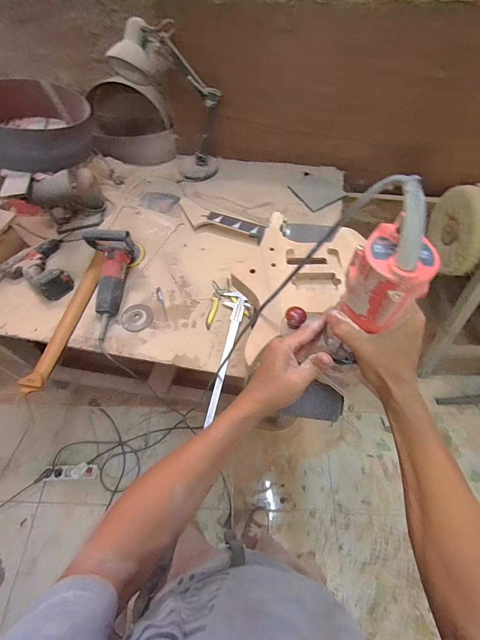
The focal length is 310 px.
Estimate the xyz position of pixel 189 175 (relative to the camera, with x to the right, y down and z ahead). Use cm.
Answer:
(-18.9, -54.0, 114.7)

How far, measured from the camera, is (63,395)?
1443mm

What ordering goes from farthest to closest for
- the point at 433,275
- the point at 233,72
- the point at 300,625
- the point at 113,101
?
the point at 113,101 → the point at 233,72 → the point at 300,625 → the point at 433,275

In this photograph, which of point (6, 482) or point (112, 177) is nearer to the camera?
point (112, 177)

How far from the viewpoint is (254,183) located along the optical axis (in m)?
1.153

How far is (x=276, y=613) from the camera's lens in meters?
0.325

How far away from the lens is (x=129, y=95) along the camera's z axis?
1.244 meters

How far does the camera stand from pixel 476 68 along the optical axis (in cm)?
83.2

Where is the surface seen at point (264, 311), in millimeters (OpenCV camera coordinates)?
(40, -14, 507)

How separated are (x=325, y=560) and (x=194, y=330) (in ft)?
3.288

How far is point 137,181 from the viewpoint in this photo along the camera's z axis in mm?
1158

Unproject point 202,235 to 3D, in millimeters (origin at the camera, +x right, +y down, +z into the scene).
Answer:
(-124, -275, 1005)

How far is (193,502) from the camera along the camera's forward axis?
0.355 meters

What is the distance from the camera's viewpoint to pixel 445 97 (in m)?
0.912

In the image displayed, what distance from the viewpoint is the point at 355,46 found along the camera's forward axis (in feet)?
2.767

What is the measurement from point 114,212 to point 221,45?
0.588 metres

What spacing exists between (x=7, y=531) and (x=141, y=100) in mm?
1814

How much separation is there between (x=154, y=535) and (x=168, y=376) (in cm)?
97.7

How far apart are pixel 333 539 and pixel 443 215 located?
47.67 inches

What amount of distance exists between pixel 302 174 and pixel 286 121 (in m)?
0.183

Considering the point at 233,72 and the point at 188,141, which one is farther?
the point at 188,141

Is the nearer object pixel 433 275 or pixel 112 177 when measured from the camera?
pixel 433 275

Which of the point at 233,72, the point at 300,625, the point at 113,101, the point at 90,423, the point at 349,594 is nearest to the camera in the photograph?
the point at 300,625
